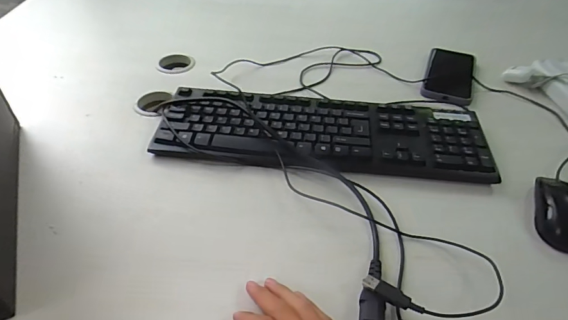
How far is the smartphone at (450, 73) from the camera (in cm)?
66.8
